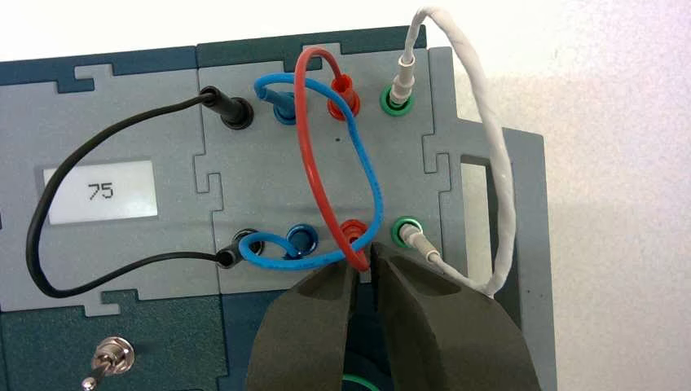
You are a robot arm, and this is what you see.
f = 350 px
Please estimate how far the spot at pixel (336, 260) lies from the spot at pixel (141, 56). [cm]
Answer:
12.5
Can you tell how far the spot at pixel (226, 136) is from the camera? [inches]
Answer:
6.0
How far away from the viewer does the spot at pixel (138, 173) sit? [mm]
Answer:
154
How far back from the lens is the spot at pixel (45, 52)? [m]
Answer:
0.175
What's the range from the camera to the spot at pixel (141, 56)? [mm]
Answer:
151
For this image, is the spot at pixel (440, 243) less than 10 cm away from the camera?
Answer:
No
